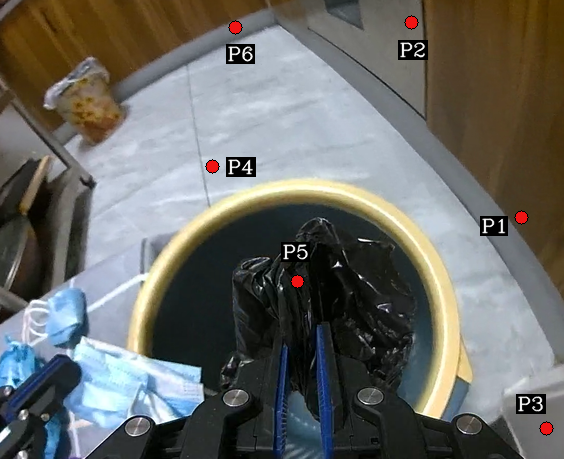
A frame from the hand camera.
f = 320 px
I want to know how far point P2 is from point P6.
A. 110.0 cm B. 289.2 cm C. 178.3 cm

A. 110.0 cm

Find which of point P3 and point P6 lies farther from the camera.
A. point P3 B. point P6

B. point P6

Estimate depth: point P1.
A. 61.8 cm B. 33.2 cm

B. 33.2 cm

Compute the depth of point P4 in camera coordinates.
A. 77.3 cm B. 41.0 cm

A. 77.3 cm

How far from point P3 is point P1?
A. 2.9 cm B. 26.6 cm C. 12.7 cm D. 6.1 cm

B. 26.6 cm

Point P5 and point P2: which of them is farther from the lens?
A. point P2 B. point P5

A. point P2

